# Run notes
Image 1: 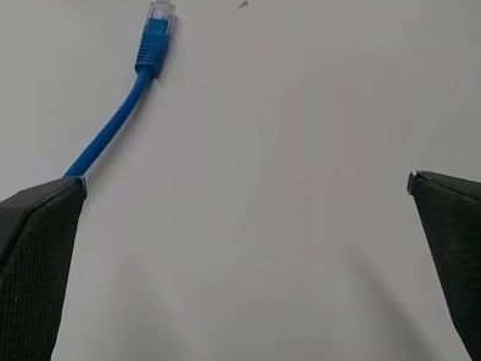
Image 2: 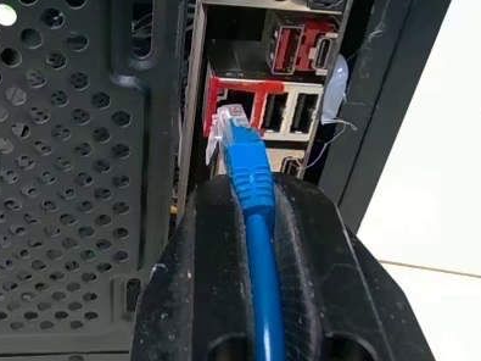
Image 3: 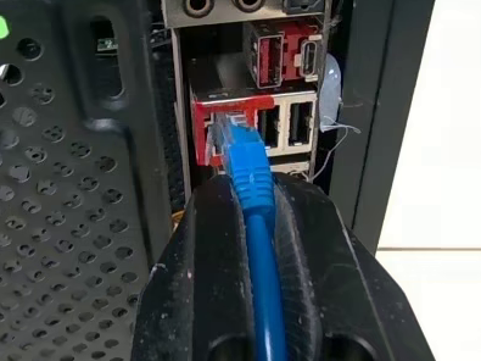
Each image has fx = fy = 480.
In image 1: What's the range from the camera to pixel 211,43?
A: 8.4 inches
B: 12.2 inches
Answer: A: 8.4 inches
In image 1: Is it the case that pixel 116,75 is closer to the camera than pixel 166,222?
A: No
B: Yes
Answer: A: No
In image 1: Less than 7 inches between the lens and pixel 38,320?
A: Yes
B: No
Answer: A: Yes
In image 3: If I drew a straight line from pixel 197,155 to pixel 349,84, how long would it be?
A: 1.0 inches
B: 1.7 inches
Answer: B: 1.7 inches
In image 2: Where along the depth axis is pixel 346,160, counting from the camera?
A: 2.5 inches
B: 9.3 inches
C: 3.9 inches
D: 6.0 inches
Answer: D: 6.0 inches
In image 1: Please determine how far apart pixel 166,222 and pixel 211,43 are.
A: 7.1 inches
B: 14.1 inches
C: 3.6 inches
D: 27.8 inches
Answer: C: 3.6 inches
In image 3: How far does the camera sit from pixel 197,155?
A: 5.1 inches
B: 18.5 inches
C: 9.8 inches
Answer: A: 5.1 inches
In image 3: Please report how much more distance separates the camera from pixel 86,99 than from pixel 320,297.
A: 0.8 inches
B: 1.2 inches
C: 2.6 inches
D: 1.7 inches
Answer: D: 1.7 inches
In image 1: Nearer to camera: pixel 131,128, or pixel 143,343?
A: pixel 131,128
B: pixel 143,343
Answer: B: pixel 143,343
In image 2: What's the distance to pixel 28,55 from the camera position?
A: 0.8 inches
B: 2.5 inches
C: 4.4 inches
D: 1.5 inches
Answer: C: 4.4 inches
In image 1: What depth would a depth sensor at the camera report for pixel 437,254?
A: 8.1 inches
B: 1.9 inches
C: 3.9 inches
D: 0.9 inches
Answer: C: 3.9 inches
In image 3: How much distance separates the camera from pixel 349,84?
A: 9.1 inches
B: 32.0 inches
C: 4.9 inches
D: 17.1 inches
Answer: C: 4.9 inches
